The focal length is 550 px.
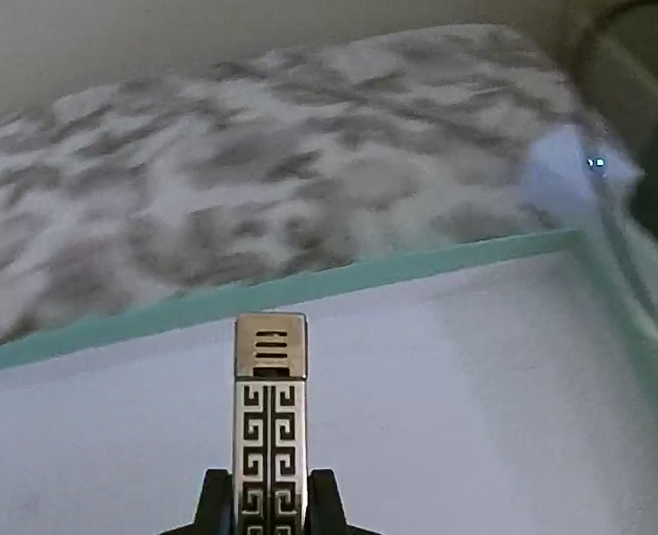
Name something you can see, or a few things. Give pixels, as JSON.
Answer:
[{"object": "tray", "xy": [251, 301]}]

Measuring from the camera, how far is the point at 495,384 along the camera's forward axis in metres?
0.218

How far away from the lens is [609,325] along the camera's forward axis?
0.729ft

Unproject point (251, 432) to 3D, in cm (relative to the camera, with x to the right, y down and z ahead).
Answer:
(-1.5, 3.3, 10.7)

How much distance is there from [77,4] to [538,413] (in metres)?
0.428

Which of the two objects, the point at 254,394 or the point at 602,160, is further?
the point at 602,160

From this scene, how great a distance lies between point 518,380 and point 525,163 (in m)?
0.125

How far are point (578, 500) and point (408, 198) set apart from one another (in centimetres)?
17.3

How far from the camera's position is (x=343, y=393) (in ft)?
0.715

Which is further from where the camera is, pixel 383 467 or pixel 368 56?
pixel 368 56

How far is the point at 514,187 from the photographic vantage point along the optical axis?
0.299 metres

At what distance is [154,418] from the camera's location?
0.212 metres

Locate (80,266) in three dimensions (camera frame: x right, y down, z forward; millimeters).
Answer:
(-130, -3, 268)

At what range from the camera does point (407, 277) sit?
0.233 meters

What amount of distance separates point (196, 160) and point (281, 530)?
0.262m

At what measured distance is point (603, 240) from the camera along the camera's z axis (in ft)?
0.796

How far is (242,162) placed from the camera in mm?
317

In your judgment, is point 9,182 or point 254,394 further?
point 9,182
